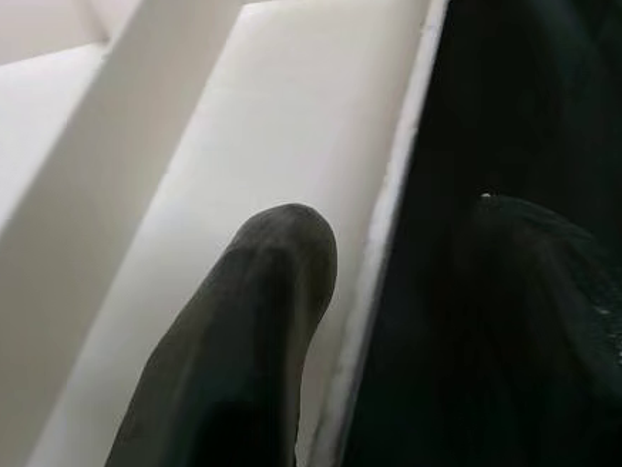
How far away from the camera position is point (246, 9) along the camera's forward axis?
19.1 cm

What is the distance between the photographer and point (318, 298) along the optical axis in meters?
0.084

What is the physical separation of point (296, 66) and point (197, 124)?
3.5 cm

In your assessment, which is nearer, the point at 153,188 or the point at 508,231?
the point at 508,231

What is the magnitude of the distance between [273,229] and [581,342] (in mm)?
42

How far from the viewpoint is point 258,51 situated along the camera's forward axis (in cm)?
17.9

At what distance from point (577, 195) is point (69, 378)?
0.395 feet

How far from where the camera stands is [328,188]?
0.144 meters

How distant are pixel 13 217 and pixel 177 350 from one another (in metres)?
0.057

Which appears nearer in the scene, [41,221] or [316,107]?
[41,221]

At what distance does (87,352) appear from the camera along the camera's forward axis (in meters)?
0.128

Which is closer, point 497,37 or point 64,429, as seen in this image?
point 64,429

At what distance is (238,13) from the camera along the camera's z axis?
188 millimetres

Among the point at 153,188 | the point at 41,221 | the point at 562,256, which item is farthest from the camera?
the point at 153,188

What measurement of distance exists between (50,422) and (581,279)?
0.106 meters

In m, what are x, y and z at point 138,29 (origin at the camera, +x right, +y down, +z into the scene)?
(-0.041, -0.049, 0.136)

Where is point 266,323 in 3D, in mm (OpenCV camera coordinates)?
(-5, 10, 66)

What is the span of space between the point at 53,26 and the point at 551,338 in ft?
0.580

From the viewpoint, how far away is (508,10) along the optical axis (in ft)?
0.574

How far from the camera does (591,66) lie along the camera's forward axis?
156 mm

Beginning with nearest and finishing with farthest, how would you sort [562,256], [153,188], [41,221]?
[562,256]
[41,221]
[153,188]

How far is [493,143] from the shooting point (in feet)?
0.466

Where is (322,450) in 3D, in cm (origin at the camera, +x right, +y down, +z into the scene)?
(0.1, 2.7, 7.4)
